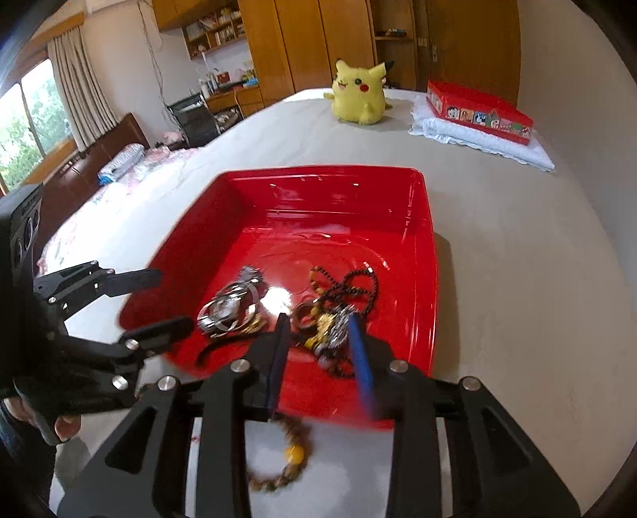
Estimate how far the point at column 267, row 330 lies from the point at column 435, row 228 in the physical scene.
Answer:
About 21 cm
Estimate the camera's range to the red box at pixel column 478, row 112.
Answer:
About 37 cm
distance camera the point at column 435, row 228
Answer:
About 26 cm
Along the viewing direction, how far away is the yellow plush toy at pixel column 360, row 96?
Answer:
About 43 cm
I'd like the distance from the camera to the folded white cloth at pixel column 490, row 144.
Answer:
About 36 cm
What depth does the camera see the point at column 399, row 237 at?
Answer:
About 26 cm
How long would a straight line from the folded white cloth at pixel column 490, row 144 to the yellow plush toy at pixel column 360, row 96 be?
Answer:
About 29 cm
